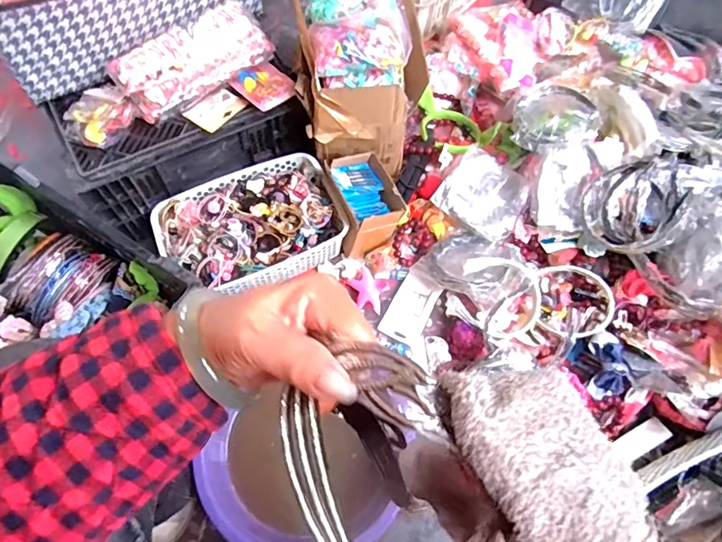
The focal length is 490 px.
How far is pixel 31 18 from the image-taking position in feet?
2.11

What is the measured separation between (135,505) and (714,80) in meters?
1.28

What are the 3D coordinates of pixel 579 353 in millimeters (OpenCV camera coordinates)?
(375, 141, 840)

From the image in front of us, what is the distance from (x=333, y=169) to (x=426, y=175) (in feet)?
0.68

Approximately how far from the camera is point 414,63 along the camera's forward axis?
751 mm

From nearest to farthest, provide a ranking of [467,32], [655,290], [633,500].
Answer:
1. [633,500]
2. [655,290]
3. [467,32]

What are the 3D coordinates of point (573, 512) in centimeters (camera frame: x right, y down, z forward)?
(9.7, 11.0, 22.3)

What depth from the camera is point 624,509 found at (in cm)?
22.7

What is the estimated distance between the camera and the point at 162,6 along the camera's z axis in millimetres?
730

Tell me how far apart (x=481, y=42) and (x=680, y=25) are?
0.56 meters

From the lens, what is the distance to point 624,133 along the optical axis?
2.867 feet

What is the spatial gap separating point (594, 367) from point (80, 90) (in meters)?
0.95

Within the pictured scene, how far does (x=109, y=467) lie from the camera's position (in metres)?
0.26

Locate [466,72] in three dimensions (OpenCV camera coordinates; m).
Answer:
(0.215, -0.406, 1.003)

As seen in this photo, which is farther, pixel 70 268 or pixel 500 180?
pixel 500 180

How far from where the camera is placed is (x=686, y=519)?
68.7 cm

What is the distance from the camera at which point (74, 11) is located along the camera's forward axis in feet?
2.17

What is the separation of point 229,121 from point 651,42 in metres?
0.92

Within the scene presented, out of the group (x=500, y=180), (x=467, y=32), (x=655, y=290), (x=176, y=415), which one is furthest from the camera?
(x=467, y=32)

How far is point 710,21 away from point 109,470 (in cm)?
145.6

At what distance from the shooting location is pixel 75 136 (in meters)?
0.76

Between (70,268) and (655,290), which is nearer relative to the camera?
(70,268)

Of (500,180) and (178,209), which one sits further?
(500,180)
